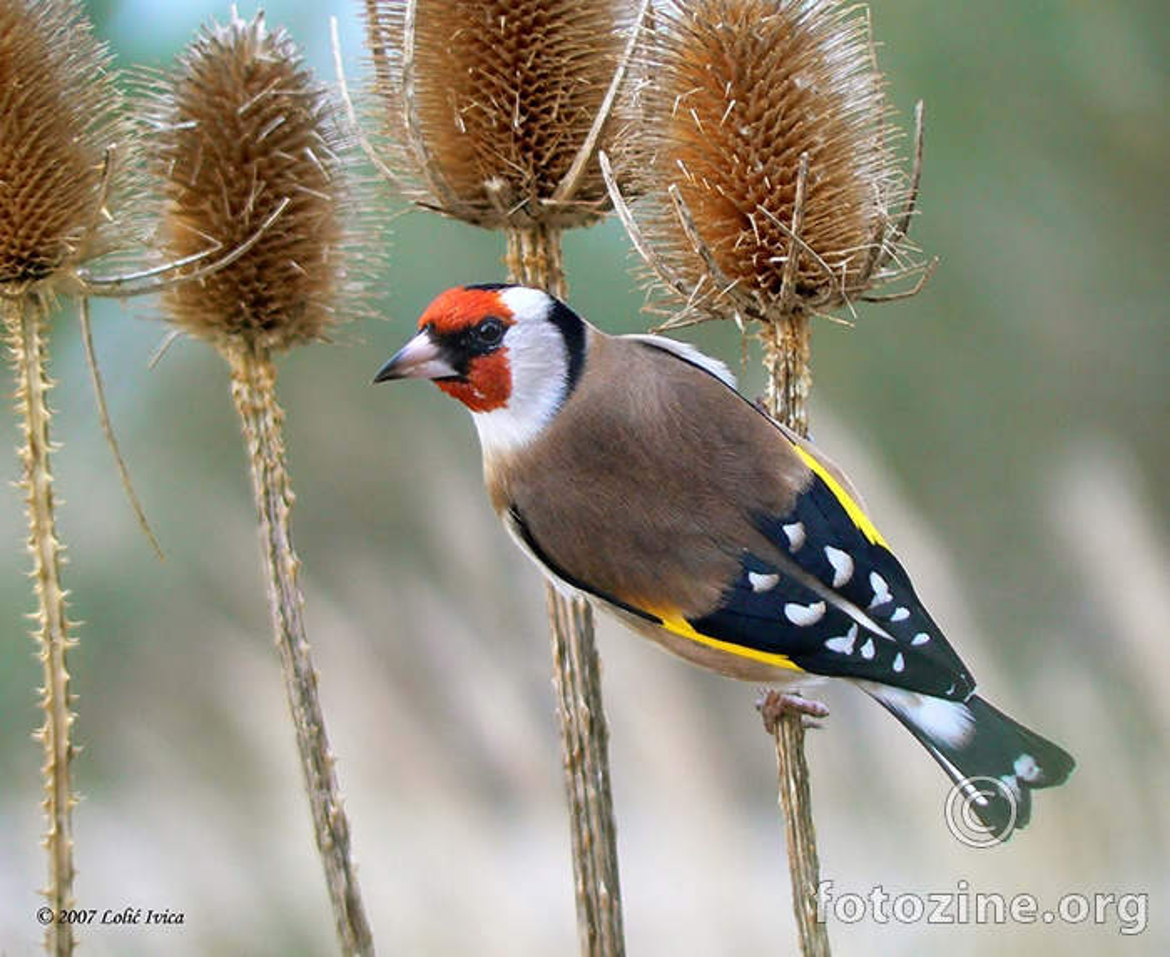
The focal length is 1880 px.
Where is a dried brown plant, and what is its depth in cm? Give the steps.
Pixel: (264, 308)
Edges: (231, 20), (345, 949)
Size in the image = √((345 - 231)² + (949 - 20)²) = 936 px
Physical size ≈ 15.4 cm
Distance from the camera = focal length · physical size / size in the image = 1880 · 15.4 / 936 = 30.9 cm
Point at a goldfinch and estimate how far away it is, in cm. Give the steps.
Pixel: (706, 521)
Edges: (430, 311), (1062, 782)
Size in the image = √((1062 - 430)² + (782 - 311)²) = 788 px
Physical size ≈ 11.7 cm
Distance from the camera = focal length · physical size / size in the image = 1880 · 11.7 / 788 = 27.9 cm
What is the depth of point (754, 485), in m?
0.28
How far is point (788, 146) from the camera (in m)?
0.30
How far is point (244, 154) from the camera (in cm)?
30.8
